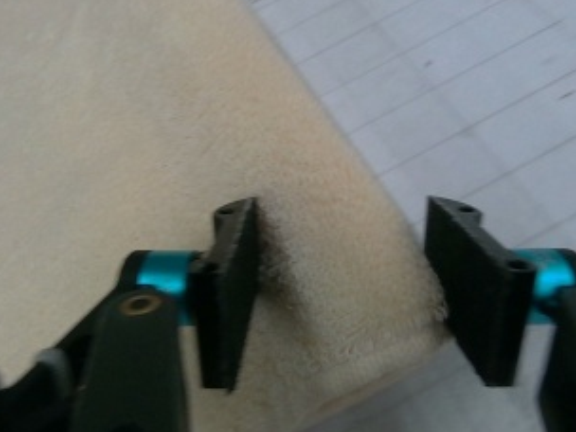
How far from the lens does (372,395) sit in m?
0.089

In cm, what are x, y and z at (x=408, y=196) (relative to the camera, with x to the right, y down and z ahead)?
(3.7, -0.6, 12.6)

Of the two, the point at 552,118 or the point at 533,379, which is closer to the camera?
the point at 533,379

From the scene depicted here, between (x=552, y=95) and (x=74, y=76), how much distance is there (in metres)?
0.180

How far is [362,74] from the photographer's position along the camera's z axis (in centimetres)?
14.9

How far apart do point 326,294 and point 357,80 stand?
0.289 feet

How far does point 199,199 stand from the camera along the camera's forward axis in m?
0.122

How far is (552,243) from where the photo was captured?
4.31 inches

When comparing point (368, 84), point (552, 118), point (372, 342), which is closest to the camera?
point (372, 342)

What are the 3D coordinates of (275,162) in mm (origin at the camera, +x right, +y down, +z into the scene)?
(-3, -15, 117)

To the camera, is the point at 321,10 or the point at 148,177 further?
the point at 321,10

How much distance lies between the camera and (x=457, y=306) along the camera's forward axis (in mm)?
81

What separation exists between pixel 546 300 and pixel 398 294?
0.095 ft

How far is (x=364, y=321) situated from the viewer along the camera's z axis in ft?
0.290

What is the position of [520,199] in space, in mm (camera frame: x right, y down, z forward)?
(67, -5, 117)

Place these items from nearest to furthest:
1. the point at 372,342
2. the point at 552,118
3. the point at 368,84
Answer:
1. the point at 372,342
2. the point at 552,118
3. the point at 368,84

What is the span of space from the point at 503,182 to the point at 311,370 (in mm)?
79

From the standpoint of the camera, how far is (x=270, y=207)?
0.109m

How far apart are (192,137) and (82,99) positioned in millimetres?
63

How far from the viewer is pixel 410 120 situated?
137 mm

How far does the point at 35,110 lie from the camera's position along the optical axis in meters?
0.172

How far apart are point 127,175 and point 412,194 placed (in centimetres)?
9.2

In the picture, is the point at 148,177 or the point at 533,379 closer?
the point at 533,379
